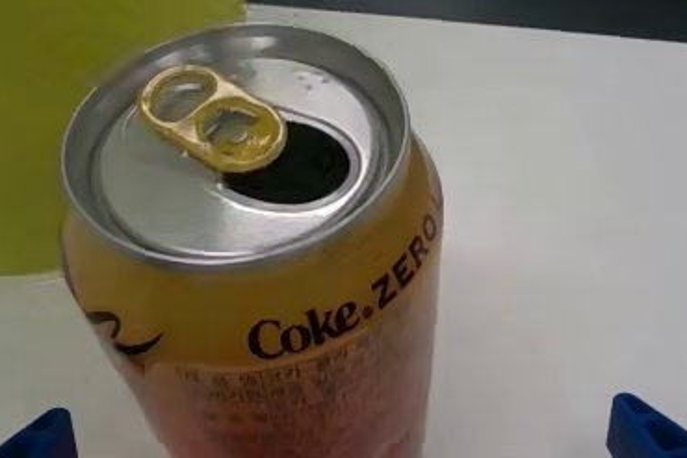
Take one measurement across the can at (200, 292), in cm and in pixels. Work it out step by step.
Actual size ~ 6.0 cm
Edges: (71, 292), (437, 292)
Apparent size = 437 - 71 = 366 px
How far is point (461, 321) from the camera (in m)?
0.234
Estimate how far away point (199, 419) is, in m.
0.121
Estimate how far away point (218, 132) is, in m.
0.116
